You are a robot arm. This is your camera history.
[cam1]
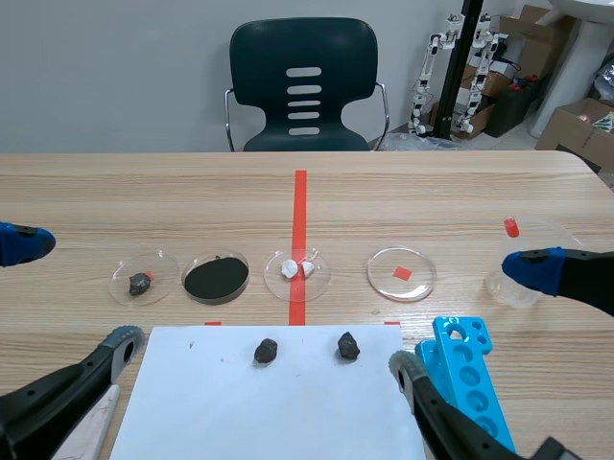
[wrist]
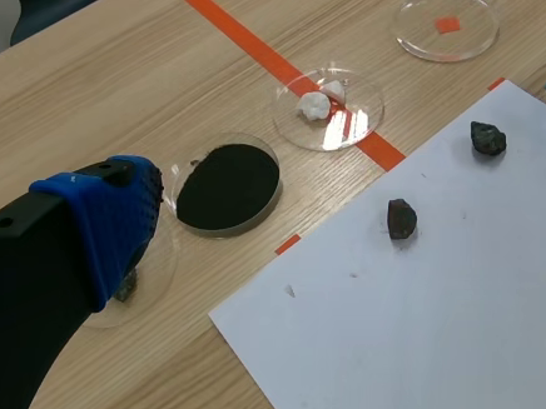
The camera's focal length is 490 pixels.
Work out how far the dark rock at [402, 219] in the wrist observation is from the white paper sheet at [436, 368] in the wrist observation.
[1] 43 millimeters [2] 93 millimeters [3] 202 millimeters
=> 2
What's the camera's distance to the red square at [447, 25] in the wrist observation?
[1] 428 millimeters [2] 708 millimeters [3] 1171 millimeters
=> 1
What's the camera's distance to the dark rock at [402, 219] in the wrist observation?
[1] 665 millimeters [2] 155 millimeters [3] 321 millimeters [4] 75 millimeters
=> 3
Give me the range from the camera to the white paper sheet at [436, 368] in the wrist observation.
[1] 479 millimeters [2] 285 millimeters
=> 2
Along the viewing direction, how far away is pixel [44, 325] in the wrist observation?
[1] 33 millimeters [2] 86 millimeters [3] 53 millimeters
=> 2
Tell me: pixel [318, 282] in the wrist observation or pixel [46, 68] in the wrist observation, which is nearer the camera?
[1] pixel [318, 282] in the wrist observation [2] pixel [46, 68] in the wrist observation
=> 1
